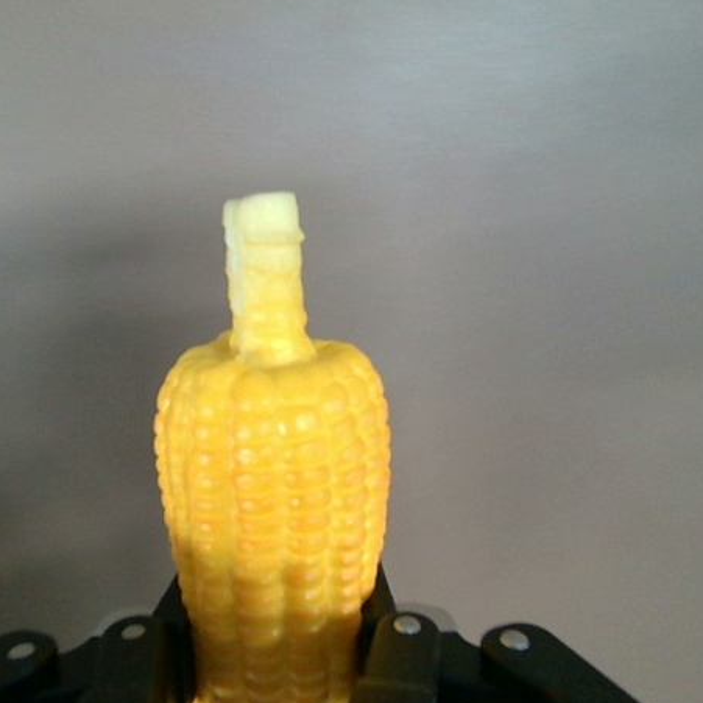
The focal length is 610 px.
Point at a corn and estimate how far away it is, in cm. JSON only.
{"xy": [270, 418], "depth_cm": 10.3}
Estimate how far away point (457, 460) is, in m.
0.309
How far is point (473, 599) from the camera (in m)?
0.339
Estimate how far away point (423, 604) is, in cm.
33.6
